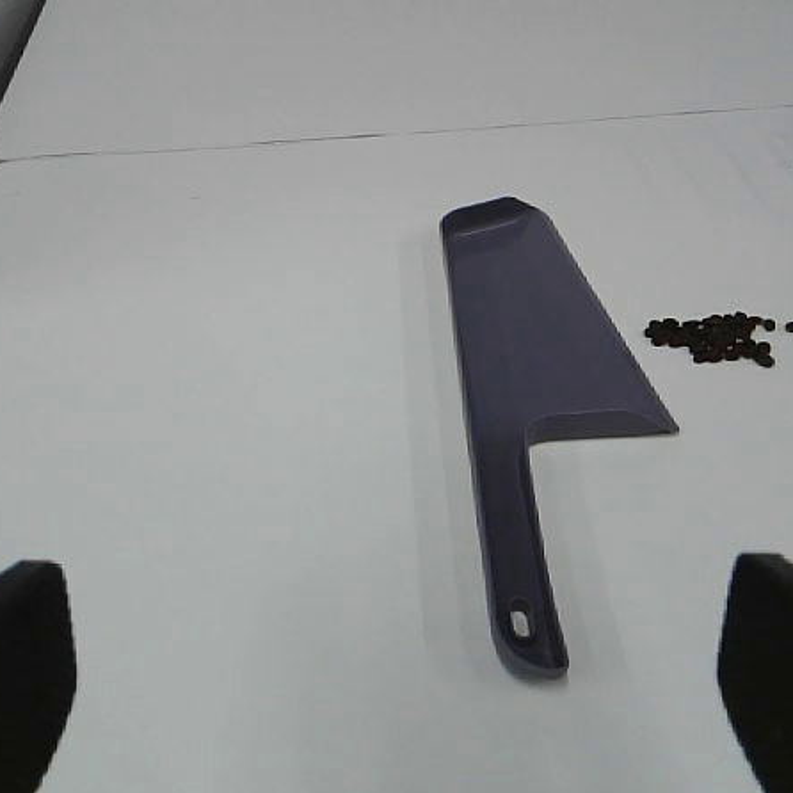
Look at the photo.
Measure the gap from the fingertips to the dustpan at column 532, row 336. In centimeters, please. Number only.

42.9

